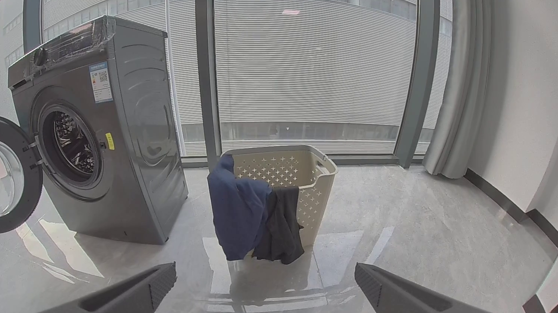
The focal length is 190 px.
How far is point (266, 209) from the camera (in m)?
0.542
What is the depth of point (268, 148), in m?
0.768
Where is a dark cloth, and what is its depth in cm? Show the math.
Pixel: (238, 201)
Endpoints: (212, 210), (266, 202)
Span in the image = √((266 - 212)² + (210 - 202)²) = 55 px
Physical span ≈ 14.9 cm
Depth = focal length × physical span / span in the image = 190 × 14.9 / 55 = 51.5 cm
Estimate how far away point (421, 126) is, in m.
1.171
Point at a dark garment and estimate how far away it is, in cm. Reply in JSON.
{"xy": [281, 242], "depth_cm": 57.7}
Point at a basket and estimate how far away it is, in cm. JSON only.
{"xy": [293, 165], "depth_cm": 81.6}
